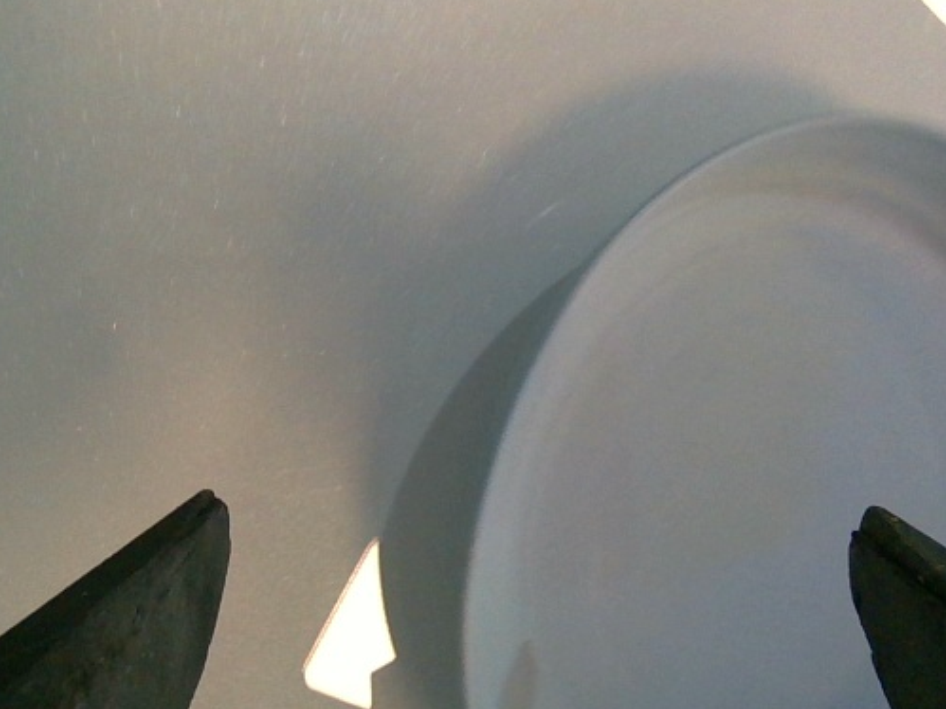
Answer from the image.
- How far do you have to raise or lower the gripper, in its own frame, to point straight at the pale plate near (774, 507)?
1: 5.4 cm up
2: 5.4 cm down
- 2
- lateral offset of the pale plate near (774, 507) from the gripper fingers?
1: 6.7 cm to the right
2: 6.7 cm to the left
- 1
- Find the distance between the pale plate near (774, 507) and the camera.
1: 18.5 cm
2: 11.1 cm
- 1
